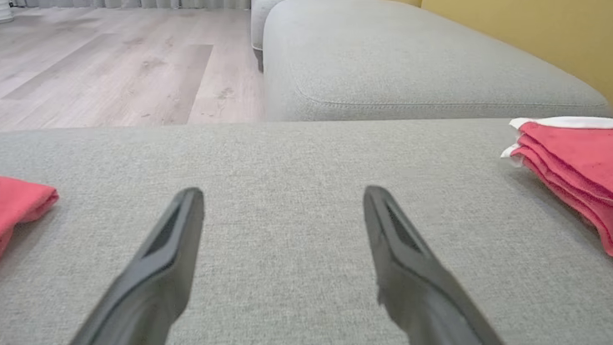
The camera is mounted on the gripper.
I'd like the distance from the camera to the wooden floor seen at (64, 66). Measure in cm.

181.4 cm.

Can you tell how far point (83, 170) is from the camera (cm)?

32.4 cm.

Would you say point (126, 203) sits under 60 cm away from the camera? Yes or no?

Yes.

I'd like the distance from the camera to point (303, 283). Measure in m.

0.226 m.

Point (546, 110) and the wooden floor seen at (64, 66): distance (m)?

1.937 m.

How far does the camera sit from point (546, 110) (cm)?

66.9 cm.

